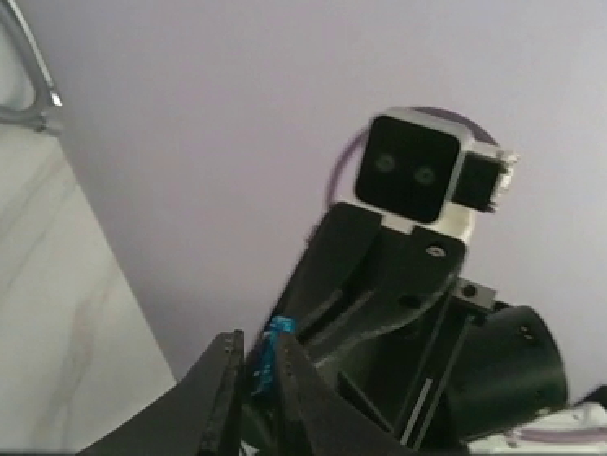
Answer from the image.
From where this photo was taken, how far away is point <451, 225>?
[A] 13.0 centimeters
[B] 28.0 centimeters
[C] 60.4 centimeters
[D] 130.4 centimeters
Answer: [B] 28.0 centimeters
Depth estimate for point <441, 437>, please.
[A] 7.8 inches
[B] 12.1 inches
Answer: [B] 12.1 inches
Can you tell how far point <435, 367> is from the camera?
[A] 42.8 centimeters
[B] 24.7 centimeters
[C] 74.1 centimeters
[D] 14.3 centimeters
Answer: [B] 24.7 centimeters
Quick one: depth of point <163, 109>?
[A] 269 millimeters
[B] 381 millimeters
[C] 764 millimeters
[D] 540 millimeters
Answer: [C] 764 millimeters
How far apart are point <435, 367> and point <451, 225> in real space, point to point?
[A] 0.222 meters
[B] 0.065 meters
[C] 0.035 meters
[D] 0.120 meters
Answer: [B] 0.065 meters
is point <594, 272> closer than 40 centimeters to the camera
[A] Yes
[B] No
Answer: [B] No
